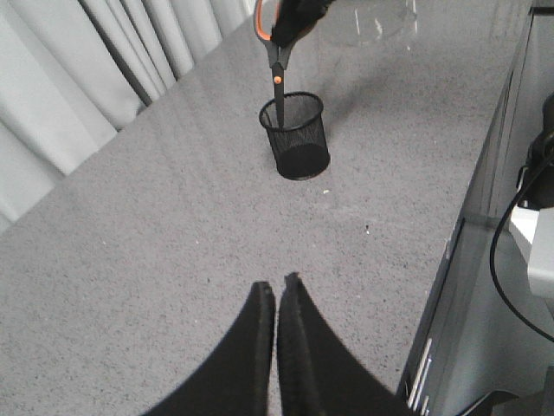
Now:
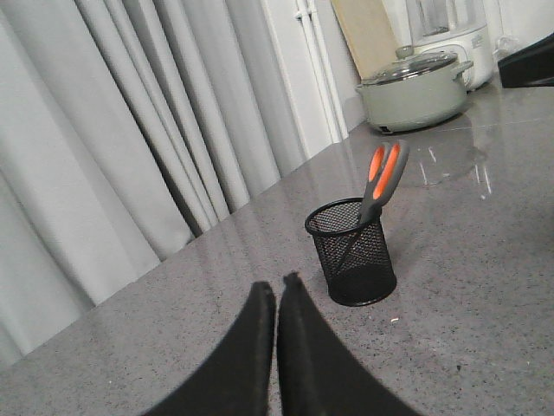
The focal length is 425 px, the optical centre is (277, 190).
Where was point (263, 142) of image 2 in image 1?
[203, 1]
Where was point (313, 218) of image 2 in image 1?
[265, 111]
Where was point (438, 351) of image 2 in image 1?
[354, 215]
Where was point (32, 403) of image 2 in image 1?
[39, 262]
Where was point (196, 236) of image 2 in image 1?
[146, 104]
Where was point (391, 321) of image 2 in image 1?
[323, 192]
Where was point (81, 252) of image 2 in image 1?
[44, 130]
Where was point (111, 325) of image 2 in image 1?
[88, 194]
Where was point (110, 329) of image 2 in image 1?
[88, 198]
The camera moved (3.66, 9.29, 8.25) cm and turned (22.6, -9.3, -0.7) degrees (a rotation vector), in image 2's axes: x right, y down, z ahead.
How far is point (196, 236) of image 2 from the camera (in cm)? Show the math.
Same point in image 1: (146, 104)
Lens distortion: small
With the camera's turn undone = (146, 104) rotated by (-22.6, 9.3, 0.7) degrees = (219, 273)
Parallax in y = 273 - 236 = 37 px
Pixels from centre = 273 - 190 = 83 px
Depth = (focal length · move down - pixels from centre · move ahead) / parallax = (425 · 9.29 - 83 · 8.25) / 37 = (3948.25 - 684.75) / 37 = 3263.5 / 37 = 88.2 cm
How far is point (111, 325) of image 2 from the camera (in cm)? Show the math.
Same point in image 1: (88, 194)
Lens distortion: small
With the camera's turn undone = (88, 194) rotated by (-22.6, 9.3, 0.7) degrees = (153, 364)
Parallax in x = 153 - 111 = 42 px
Pixels from centre = 153 - 277 = -124 px
Depth = (focal length · move right - pixels from centre · move ahead) / parallax = (425 · 3.66 - (-124) · 8.25) / 42 = (1555.5 - (-1023)) / 42 = 2578.5 / 42 = 61.4 cm
